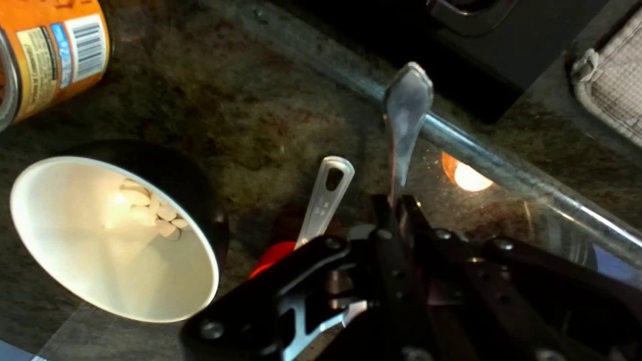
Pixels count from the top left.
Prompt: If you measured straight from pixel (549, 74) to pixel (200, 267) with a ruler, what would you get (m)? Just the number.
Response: 0.333

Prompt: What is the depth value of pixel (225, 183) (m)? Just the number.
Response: 0.244

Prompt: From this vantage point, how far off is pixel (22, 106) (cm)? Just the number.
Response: 16.4

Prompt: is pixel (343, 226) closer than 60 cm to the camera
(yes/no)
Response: yes

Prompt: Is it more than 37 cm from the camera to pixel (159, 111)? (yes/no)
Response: no

